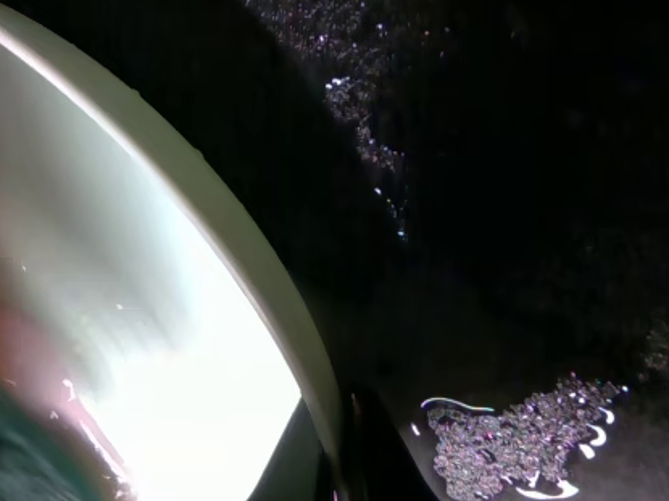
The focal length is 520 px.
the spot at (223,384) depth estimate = 0.11 metres
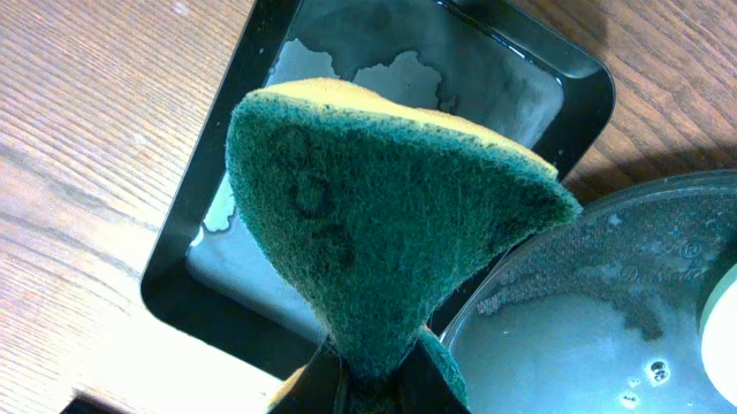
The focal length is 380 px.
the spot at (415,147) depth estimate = 0.06 metres
